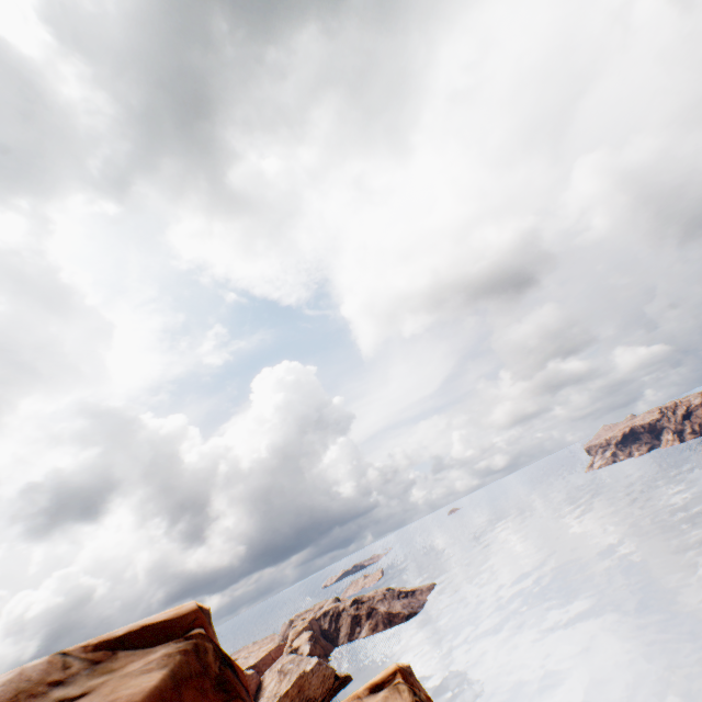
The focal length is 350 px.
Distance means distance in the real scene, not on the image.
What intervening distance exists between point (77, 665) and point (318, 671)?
91349 mm

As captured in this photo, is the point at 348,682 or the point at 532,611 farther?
the point at 348,682

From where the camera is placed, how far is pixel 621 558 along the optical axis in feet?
237

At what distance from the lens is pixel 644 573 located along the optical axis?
62.7 meters

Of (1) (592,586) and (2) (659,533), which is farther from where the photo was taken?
(2) (659,533)

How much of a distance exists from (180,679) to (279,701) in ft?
292

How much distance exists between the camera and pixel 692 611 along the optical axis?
47312 millimetres

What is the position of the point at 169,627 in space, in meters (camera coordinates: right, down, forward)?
(-4.69, 7.16, 9.07)

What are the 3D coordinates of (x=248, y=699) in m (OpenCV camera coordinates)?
(-2.33, 7.90, 7.96)

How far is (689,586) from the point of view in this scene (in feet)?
174

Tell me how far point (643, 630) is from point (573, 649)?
9946mm

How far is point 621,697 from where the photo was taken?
130ft

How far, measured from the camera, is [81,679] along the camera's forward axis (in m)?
7.15

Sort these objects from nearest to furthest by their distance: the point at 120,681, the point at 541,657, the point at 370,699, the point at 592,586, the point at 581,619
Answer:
the point at 120,681 → the point at 370,699 → the point at 541,657 → the point at 581,619 → the point at 592,586

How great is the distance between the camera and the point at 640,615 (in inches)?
2040

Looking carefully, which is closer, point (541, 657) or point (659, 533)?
point (541, 657)

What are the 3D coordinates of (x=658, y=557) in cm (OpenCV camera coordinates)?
(5731, 3851, 6538)

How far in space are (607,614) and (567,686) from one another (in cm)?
1679

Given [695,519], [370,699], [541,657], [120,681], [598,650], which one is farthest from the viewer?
[695,519]

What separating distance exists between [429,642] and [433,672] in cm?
1515

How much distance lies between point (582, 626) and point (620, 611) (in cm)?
619

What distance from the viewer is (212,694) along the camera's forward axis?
24.7 ft

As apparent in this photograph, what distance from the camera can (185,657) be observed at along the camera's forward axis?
8.13 metres
